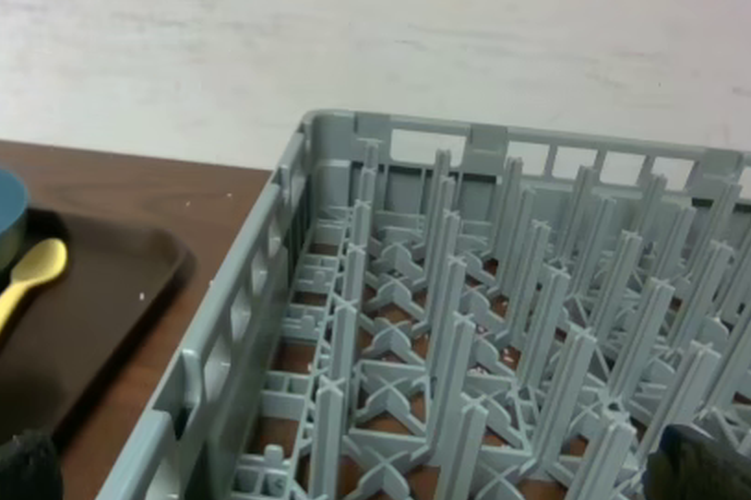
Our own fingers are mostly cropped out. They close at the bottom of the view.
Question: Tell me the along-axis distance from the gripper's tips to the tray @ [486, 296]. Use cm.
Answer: 30.7

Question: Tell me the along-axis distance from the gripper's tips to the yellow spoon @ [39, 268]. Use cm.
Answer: 30.9

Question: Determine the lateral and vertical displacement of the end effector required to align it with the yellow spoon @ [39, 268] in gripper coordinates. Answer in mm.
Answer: 217 to the left, 108 down

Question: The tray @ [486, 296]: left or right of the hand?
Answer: right

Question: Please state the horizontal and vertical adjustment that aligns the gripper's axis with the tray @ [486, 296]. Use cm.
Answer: 10.0 to the right, 12.7 down

